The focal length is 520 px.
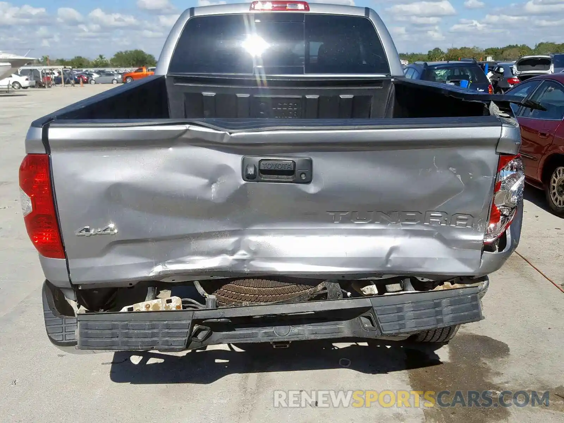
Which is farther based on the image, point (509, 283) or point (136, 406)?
point (509, 283)

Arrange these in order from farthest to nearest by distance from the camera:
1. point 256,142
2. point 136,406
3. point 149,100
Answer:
point 149,100 → point 136,406 → point 256,142

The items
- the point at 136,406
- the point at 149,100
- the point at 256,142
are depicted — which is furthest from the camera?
the point at 149,100

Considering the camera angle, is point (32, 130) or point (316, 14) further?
point (316, 14)

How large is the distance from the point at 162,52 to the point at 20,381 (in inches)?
113

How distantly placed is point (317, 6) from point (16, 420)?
13.0 ft

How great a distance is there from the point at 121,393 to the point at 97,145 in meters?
1.68

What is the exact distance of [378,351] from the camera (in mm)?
3654

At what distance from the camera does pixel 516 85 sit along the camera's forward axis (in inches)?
314

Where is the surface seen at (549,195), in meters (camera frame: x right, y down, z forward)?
(3.43, -0.21, 6.69)

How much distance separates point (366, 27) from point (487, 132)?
8.43 feet

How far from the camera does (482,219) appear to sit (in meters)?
2.52

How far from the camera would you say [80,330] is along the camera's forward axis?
2.55m

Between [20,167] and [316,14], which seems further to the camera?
[316,14]

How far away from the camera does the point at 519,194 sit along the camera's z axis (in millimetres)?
2578

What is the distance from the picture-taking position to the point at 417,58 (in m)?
59.6

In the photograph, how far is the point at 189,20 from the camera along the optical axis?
466 centimetres

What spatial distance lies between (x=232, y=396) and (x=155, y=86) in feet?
8.28

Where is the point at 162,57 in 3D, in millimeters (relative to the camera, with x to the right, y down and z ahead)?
(-1052, -1350, 4574)

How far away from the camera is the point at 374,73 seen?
14.8 feet

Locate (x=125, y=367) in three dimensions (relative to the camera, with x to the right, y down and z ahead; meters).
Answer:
(-1.06, 1.05, 3.51)

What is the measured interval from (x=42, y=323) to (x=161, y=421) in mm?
1663

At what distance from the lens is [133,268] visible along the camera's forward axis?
2523mm
